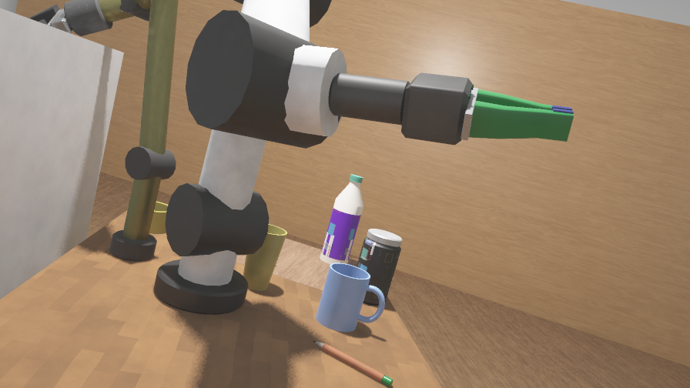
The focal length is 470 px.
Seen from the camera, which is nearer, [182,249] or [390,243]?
[182,249]

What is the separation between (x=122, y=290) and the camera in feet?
2.324

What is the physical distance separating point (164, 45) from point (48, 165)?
0.299 m

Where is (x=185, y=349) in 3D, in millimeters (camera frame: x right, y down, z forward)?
(-201, 196, 600)

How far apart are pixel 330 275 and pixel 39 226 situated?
54.2cm

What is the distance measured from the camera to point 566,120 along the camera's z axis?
392 mm

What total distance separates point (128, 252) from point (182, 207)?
0.189m

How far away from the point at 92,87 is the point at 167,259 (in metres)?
0.384

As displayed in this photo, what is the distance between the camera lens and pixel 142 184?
32.14 inches

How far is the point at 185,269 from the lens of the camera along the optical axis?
0.723m

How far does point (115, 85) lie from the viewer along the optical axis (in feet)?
3.519

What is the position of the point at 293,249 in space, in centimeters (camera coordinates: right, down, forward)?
(-12.6, 13.5, 116.7)

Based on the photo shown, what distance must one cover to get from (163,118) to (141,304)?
0.318m

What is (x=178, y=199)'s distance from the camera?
2.360 feet

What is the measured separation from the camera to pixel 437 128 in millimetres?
411

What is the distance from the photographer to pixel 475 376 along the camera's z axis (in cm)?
254.1

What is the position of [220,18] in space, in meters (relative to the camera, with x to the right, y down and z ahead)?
(-0.114, -0.160, 0.433)

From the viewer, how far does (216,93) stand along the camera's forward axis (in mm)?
428

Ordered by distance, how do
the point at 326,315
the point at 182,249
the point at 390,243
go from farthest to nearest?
the point at 390,243 > the point at 326,315 > the point at 182,249

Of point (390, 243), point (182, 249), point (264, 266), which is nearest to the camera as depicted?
point (182, 249)

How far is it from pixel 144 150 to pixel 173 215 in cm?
15.0

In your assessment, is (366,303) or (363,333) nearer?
(363,333)

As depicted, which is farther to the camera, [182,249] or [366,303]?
[366,303]
